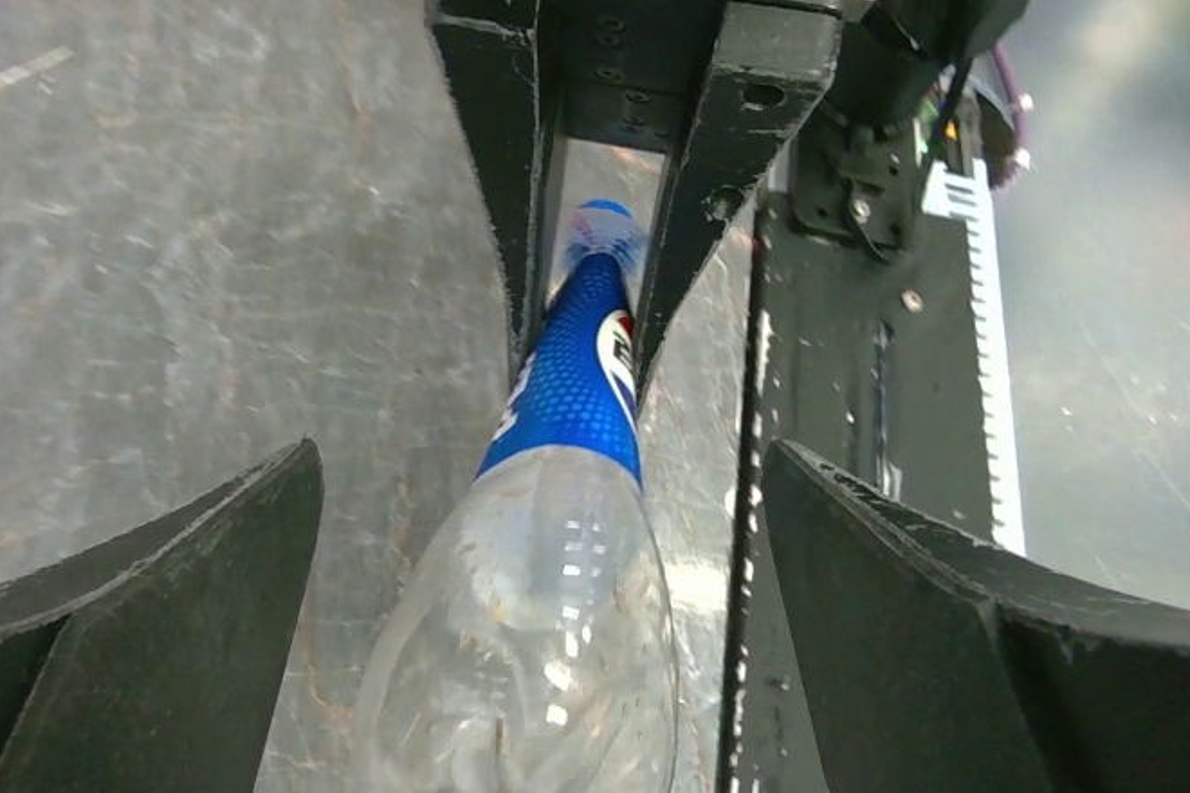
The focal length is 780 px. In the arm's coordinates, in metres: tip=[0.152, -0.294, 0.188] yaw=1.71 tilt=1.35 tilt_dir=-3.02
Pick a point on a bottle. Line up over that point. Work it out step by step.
Bottle: at (520, 674)
Spot straight below the gripper: (538, 473)
Error right in the picture ≈ -0.005 m
Error up in the picture ≈ -0.040 m
Picture right, in the arm's axes = (cos(yaw), sin(yaw)) = (cos(1.71), sin(1.71)) = (-0.139, 0.990)
Picture up, in the arm's axes = (-sin(yaw), cos(yaw)) = (-0.990, -0.139)
Move = error right · picture right + error up · picture up = -0.005 · (-0.139, 0.990) + (-0.040) · (-0.990, -0.139) = (0.040, 0.001) m
Goal = tip + move = (0.152, -0.294) + (0.040, 0.001) = (0.192, -0.293) m
Distance to move = √(0.040² + 0.001²) = 0.040 m
Lined up to begin with (within 0.02 m)? 0.040 ≥ 0.02, so no
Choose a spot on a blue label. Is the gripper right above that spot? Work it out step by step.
Blue label: at (574, 391)
Spot straight below the gripper: (538, 473)
Error right in the picture ≈ 0.008 m
Error up in the picture ≈ 0.023 m
Picture right, in the arm's axes = (cos(yaw), sin(yaw)) = (cos(1.71), sin(1.71)) = (-0.139, 0.990)
Picture up, in the arm's axes = (-sin(yaw), cos(yaw)) = (-0.990, -0.139)
Move = error right · picture right + error up · picture up = 0.008 · (-0.139, 0.990) + 0.023 · (-0.990, -0.139) = (-0.024, 0.005) m
Goal = tip + move = (0.152, -0.294) + (-0.024, 0.005) = (0.128, -0.289) m
Distance to move = √((-0.024)² + 0.005²) = 0.025 m
Lined up (within 0.02 m)? 0.025 ≥ 0.02, so no
